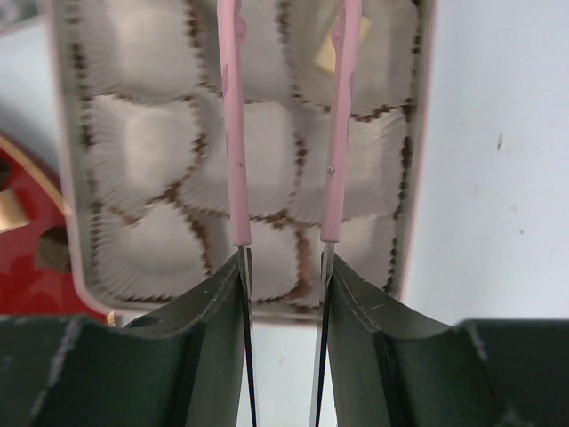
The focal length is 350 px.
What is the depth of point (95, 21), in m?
0.185
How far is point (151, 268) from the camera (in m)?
0.239
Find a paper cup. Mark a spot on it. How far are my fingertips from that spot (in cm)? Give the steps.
Where the fingertips would meet: at (285, 255), depth ≈ 14.9 cm
Paper cup: at (145, 149), depth ≈ 22.4 cm
Forward = object depth - fingertip depth = 22.4 - 14.9 = 7.5 cm
Right of the fingertips ≈ -9.1 cm
Down from the fingertips ≈ -6.0 cm
Total distance = √(forward² + right² + down²) = √(7.5² + (-9.1)² + (-6.0)²) = 13.2 cm
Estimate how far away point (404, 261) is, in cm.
18.6
